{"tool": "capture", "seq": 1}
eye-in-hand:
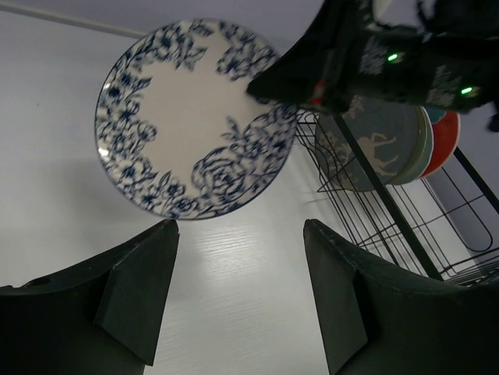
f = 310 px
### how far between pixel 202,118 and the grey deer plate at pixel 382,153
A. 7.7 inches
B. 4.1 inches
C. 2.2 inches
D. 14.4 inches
D.

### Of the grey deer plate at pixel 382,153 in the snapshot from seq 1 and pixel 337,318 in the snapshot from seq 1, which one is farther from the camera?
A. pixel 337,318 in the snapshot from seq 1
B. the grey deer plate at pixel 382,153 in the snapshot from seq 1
B.

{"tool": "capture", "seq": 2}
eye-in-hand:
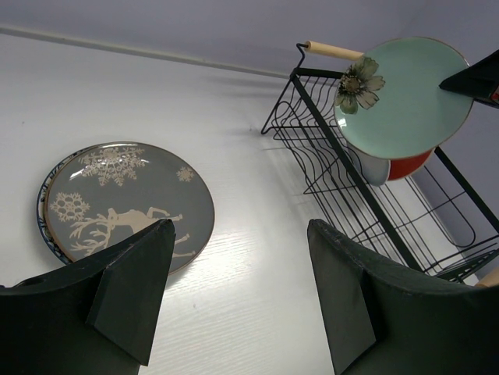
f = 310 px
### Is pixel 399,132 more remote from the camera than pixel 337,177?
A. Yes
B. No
B.

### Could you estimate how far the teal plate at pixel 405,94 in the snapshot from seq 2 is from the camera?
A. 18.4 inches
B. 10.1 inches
A.

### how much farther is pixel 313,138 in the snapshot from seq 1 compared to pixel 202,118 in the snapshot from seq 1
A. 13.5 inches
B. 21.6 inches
A.

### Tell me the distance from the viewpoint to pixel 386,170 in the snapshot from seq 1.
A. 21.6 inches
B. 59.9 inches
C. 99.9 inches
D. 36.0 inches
A.

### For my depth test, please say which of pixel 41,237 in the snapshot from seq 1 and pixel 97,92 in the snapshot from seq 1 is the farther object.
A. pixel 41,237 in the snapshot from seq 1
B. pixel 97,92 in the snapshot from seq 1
B.

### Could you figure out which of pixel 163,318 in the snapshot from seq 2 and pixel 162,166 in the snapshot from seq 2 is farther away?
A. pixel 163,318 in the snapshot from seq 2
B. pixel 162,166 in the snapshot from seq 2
B.

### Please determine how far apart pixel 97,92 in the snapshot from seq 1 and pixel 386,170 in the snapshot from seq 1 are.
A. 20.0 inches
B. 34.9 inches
A.

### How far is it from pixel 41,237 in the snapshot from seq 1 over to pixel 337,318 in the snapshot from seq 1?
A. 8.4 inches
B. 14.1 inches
B.

